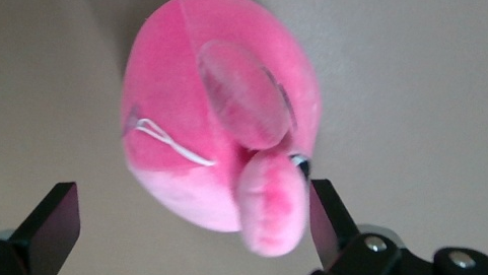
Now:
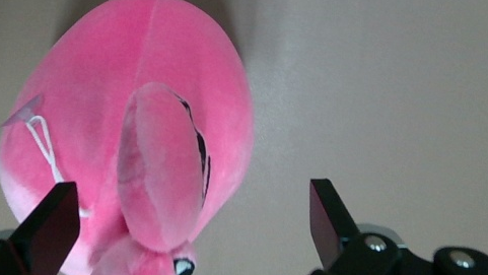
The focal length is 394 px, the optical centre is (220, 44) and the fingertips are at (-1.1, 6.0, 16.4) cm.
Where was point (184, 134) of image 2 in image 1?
[244, 58]
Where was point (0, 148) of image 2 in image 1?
[129, 159]
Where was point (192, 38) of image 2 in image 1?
[220, 9]
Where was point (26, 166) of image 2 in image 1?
[154, 157]
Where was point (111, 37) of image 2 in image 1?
[162, 39]
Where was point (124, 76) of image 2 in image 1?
[186, 57]
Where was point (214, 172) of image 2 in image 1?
[290, 93]
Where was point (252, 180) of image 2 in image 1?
[332, 104]
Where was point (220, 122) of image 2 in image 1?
[274, 56]
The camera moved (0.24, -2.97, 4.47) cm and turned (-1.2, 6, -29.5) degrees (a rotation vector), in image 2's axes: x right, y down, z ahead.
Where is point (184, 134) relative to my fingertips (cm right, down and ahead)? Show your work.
In image 1: (244, 58)
Lens distortion: small
Without the rotation = (244, 58) rotated by (1.2, -6, 29.5) degrees = (197, 50)
Parallax in y = 50 - 134 = -84 px
Pixels from centre = 50 - 44 = 6 px
Depth = (focal length * move down - pixels from centre * move ahead) / parallax = (394 * (-2.97) - 6 * 4.47) / (-84) = (-1170.18 - 26.82) / (-84) = -1197 / (-84) = 14.2 cm
Right of the camera = (x - centre x) * depth / focal length = (184 - 220) * 14.2 / 394 = -1.3 cm
Down from the camera = (y - centre y) * depth / focal length = (134 - 44) * 14.2 / 394 = 3.2 cm
Offset = (right, down, depth) - fingertips = (-1.3, 3.2, 14.2) - (-1.1, 6.0, 16.4) = (-0.2, -2.8, -2.2) cm
Between the fingers? no
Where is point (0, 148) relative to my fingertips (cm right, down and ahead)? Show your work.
In image 1: (129, 159)
Lens distortion: small
Without the rotation = (129, 159) rotated by (1.2, -6, 29.5) degrees = (42, 82)
Parallax in y = 82 - 148 = -66 px
Pixels from centre = 82 - 44 = 38 px
Depth = (focal length * move down - pixels from centre * move ahead) / parallax = (394 * (-2.97) - 38 * 4.47) / (-66) = (-1170.18 - 169.86) / (-66) = -1340.04 / (-66) = 20.3 cm
Right of the camera ≈ -11.5 cm
Down from the camera ≈ 5.4 cm
Offset = (right, down, depth) - fingertips = (-11.5, 5.4, 20.3) - (-1.1, 6.0, 16.4) = (-10.4, -0.6, 3.9) cm
Between the fingers? no
